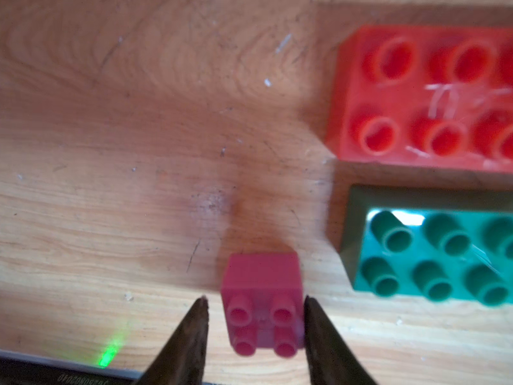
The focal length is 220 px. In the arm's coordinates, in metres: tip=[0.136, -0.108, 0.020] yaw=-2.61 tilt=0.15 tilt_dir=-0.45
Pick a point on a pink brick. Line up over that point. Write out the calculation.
Pink brick: pixel (262, 283)
Going straight down, the gripper lands at: (251, 308)
Gap right in the image ≈ 0.005 m
Gap up in the image ≈ 0.019 m
Image right, in the arm's axes = (cos(yaw), sin(yaw)) = (cos(-2.61), sin(-2.61)) = (-0.862, -0.507)
Image up, in the arm's axes = (-sin(yaw), cos(yaw)) = (0.507, -0.862)
Move = gap right * image right + gap up * image up = 0.005 * (-0.862, -0.507) + 0.019 * (0.507, -0.862) = (0.005, -0.019) m
New position = tip + move = (0.136, -0.108) + (0.005, -0.019) = (0.141, -0.127) m
Distance to move = sqrt(0.005^2 + (-0.019)^2) = 0.01965 m
Lined up to begin with (within 0.02 m)? 0.01965 < 0.02, so yes
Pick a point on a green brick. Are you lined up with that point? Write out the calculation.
Green brick: pixel (452, 253)
Going straight down, the gripper lands at: (251, 308)
Gap right in the image ≈ 0.065 m
Gap up in the image ≈ 0.037 m
Image right, in the arm's axes = (cos(yaw), sin(yaw)) = (cos(-2.61), sin(-2.61)) = (-0.862, -0.507)
Image up, in the arm's axes = (-sin(yaw), cos(yaw)) = (0.507, -0.862)
Move = gap right * image right + gap up * image up = 0.065 * (-0.862, -0.507) + 0.037 * (0.507, -0.862) = (-0.037, -0.065) m
New position = tip + move = (0.136, -0.108) + (-0.037, -0.065) = (0.099, -0.173) m
Distance to move = sqrt((-0.037)^2 + (-0.065)^2) = 0.075 m
Lined up (within 0.02 m)? 0.075 >= 0.02, so no
